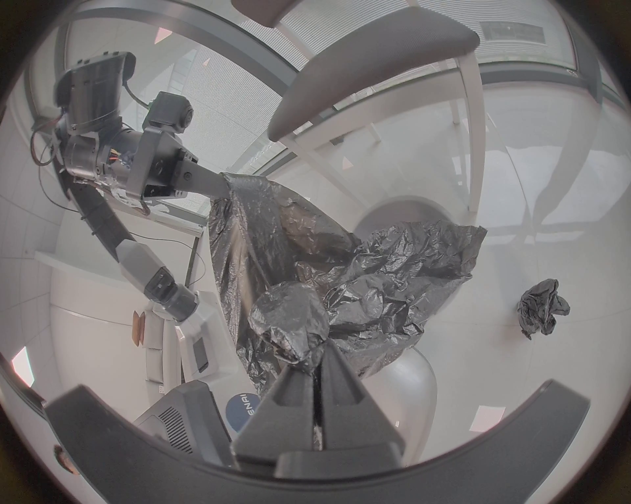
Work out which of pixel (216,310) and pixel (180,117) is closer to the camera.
pixel (180,117)

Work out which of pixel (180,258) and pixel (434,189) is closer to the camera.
pixel (434,189)

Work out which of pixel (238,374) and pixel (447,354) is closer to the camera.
pixel (238,374)

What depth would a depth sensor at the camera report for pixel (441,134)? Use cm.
roughly 42.8cm

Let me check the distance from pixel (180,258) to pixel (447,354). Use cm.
roughly 353.0cm

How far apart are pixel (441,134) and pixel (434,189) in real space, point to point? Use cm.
roughly 24.1cm

